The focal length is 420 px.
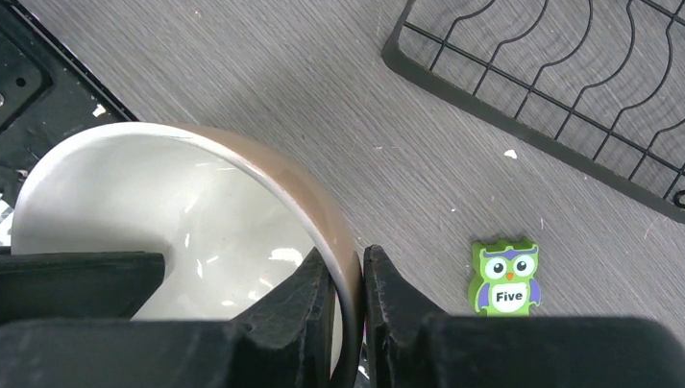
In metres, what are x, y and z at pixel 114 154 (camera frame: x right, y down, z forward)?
(-0.071, -0.012, 0.132)

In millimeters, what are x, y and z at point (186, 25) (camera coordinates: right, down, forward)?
(-109, -118, 296)

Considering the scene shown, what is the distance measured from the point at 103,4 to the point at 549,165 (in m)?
0.348

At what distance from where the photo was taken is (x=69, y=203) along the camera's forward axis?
13.8cm

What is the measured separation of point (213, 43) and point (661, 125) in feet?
1.113

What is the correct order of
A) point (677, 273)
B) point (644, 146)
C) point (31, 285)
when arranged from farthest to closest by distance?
point (677, 273), point (644, 146), point (31, 285)

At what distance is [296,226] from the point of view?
0.537 feet

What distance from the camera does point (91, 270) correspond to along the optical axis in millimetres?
142

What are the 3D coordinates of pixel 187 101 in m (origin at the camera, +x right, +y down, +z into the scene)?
(-0.111, -0.067, 0.305)

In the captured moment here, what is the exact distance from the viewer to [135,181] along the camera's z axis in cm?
15.0

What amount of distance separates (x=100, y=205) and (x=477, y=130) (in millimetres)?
261

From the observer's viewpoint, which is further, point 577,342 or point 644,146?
point 644,146

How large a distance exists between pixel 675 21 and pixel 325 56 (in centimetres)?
25.6

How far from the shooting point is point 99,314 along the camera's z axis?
0.491 feet

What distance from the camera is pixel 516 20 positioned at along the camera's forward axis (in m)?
0.290

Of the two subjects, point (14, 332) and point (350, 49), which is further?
point (350, 49)

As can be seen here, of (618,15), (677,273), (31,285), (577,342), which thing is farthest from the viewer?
(677,273)

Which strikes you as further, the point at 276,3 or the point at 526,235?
the point at 526,235

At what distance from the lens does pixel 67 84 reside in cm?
29.8

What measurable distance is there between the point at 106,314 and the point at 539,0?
12.50 inches

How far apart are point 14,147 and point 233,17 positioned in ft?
0.591

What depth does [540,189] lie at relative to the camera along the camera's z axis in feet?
1.082

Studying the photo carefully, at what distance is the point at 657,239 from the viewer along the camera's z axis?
13.51 inches
